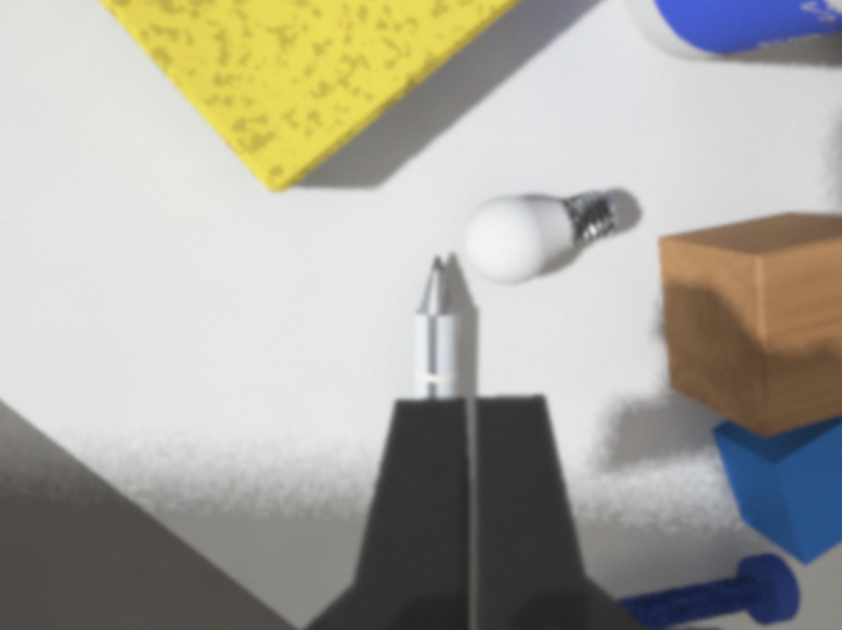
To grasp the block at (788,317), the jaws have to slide right.
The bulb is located 9.6 centimeters from the end effector's fingertips.
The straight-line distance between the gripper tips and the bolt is 18.5 centimeters.
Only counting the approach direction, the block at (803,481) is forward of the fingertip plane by 7.8 centimeters.
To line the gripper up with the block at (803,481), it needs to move 9.8 centimeters to the right.
